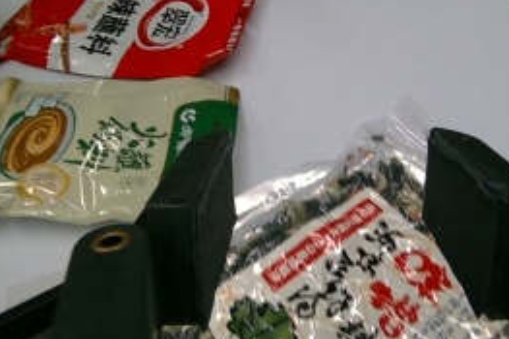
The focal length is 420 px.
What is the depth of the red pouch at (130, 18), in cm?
36.4
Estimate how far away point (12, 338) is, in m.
0.061
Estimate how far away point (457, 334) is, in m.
0.200
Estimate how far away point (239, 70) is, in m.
0.348
